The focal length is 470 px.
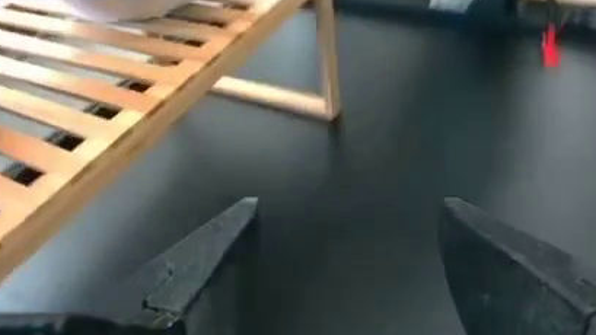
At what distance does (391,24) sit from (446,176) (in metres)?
0.293

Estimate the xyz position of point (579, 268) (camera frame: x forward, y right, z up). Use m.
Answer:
(0.071, 0.043, -0.015)

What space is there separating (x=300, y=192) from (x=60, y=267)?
0.216 metres

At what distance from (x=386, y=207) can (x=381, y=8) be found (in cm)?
36.6

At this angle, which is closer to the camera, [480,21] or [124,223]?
[124,223]

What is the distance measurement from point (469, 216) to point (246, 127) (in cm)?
43.3

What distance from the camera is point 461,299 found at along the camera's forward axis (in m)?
0.095

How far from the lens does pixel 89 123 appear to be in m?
0.261

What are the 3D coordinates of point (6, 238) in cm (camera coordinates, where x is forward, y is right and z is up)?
(21.0, -12.7, -3.1)

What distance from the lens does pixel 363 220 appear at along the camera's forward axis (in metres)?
0.404

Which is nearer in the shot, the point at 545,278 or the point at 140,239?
the point at 545,278

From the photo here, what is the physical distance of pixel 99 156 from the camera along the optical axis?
24.2cm

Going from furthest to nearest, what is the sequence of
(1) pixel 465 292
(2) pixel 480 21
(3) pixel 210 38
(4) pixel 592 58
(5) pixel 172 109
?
(2) pixel 480 21 > (4) pixel 592 58 > (3) pixel 210 38 > (5) pixel 172 109 > (1) pixel 465 292

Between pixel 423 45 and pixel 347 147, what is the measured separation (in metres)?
0.210

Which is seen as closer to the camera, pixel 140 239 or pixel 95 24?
pixel 95 24

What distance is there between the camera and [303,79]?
56.8cm

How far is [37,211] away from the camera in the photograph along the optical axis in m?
0.219

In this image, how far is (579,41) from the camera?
550 mm

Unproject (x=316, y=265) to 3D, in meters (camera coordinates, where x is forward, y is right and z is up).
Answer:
(0.380, 0.015, -0.077)

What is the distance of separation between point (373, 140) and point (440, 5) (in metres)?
0.264

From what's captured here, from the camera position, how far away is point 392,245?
38.3cm

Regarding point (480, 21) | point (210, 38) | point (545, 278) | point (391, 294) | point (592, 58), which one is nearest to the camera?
point (545, 278)

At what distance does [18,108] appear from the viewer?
281 mm
